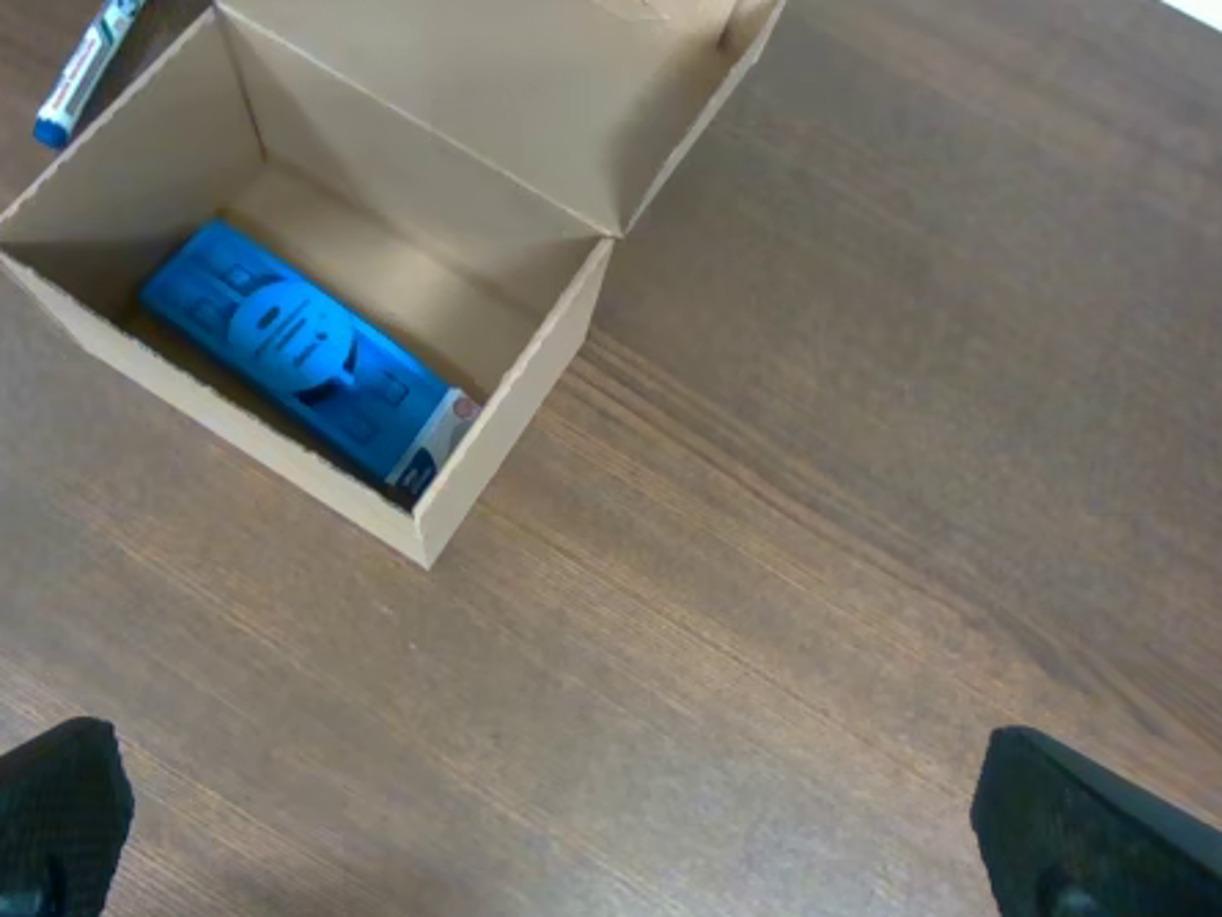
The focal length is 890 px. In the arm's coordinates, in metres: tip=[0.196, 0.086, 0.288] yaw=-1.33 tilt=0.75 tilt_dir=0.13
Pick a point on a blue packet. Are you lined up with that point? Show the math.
Blue packet: at (292, 355)
Going straight down, the gripper lands at: (484, 738)
Error right in the picture ≈ -0.090 m
Error up in the picture ≈ 0.160 m
Picture right, in the arm's axes = (cos(yaw), sin(yaw)) = (cos(-1.33), sin(-1.33)) = (0.238, -0.971)
Picture up, in the arm's axes = (-sin(yaw), cos(yaw)) = (0.971, 0.238)
Move = error right * picture right + error up * picture up = -0.090 * (0.238, -0.971) + 0.160 * (0.971, 0.238) = (0.134, 0.125) m
New position = tip + move = (0.196, 0.086) + (0.134, 0.125) = (0.330, 0.211) m
Distance to move = sqrt(0.134^2 + 0.125^2) = 0.183 m
Lined up (within 0.02 m)? 0.183 >= 0.02, so no
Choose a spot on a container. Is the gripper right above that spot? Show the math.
Container: at (512, 399)
Going straight down, the gripper lands at: (484, 738)
Error right in the picture ≈ 0.005 m
Error up in the picture ≈ 0.124 m
Picture right, in the arm's axes = (cos(yaw), sin(yaw)) = (cos(-1.33), sin(-1.33)) = (0.238, -0.971)
Picture up, in the arm's axes = (-sin(yaw), cos(yaw)) = (0.971, 0.238)
Move = error right * picture right + error up * picture up = 0.005 * (0.238, -0.971) + 0.124 * (0.971, 0.238) = (0.122, 0.025) m
New position = tip + move = (0.196, 0.086) + (0.122, 0.025) = (0.318, 0.111) m
Distance to move = sqrt(0.122^2 + 0.025^2) = 0.125 m
Lined up (within 0.02 m)? 0.125 >= 0.02, so no
